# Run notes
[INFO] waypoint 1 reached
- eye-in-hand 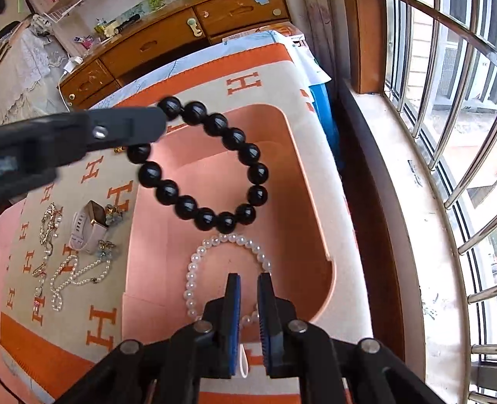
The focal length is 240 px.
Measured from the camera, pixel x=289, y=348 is 70 mm away.
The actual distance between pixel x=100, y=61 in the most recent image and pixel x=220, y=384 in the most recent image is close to 1242 mm.
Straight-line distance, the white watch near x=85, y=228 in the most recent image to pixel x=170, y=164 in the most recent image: 150 mm.
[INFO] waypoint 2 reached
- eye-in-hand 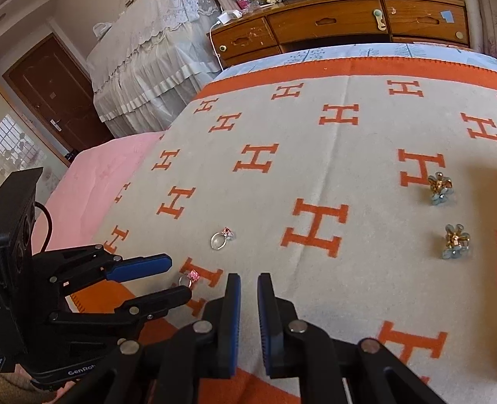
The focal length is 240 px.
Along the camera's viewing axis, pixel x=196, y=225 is 237 mm out.
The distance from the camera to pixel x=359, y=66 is 303 mm.
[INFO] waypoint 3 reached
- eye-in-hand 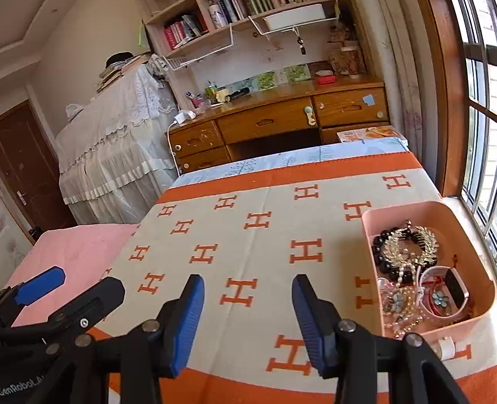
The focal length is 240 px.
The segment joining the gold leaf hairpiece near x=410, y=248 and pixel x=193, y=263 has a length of 331 mm.
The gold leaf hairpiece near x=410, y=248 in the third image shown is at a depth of 250 mm.
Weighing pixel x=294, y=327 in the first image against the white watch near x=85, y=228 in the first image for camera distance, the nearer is pixel x=294, y=327 in the first image.
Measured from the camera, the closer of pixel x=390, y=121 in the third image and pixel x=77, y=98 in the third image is pixel x=390, y=121 in the third image.
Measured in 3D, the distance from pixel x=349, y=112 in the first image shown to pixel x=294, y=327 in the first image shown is 963 mm.
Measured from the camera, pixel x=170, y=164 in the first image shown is 230 mm away.
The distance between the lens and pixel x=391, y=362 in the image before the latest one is 51 mm.
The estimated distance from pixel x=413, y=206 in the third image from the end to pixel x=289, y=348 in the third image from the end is 575 mm.
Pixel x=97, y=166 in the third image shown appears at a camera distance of 1497 mm.
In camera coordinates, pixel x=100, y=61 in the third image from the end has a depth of 804 mm.
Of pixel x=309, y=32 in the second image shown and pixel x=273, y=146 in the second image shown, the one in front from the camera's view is pixel x=273, y=146 in the second image shown.
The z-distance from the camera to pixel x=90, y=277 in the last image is 693 mm.
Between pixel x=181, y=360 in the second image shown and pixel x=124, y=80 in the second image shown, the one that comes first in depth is pixel x=181, y=360 in the second image shown.
